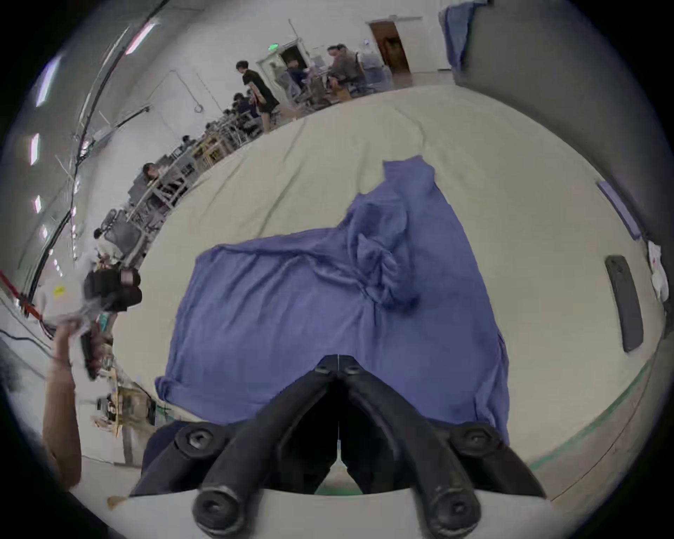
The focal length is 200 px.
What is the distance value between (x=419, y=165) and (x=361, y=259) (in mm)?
251

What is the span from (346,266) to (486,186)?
0.287 m

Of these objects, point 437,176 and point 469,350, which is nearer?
point 469,350

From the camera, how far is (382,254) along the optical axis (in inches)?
10.13

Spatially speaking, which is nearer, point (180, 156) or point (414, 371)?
point (414, 371)

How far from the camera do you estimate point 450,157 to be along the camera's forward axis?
0.332 meters

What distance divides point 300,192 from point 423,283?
34.4 centimetres

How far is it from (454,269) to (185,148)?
6.226 metres

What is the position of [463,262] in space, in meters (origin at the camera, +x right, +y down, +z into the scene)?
(0.161, -0.009, 0.222)

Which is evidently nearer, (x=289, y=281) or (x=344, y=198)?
(x=289, y=281)

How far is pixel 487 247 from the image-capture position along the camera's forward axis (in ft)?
0.712

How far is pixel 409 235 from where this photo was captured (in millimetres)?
271

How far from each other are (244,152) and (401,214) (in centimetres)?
110.8

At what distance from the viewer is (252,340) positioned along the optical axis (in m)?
0.274

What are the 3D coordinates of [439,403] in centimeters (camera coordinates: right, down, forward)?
(10.4, 13.6, 15.5)

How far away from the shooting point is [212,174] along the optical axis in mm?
1010

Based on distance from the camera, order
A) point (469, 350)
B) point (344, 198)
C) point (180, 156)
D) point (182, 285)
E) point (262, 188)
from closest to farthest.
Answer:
point (469, 350) < point (344, 198) < point (182, 285) < point (262, 188) < point (180, 156)

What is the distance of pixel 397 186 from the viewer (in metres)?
0.332

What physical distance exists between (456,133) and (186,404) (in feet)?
2.776

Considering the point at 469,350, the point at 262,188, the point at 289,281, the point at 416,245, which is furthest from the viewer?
the point at 262,188

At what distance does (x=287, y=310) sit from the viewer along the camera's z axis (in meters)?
0.282

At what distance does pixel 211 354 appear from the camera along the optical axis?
0.943 ft

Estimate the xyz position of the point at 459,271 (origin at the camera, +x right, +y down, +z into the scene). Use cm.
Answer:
(15.3, 0.3, 21.8)
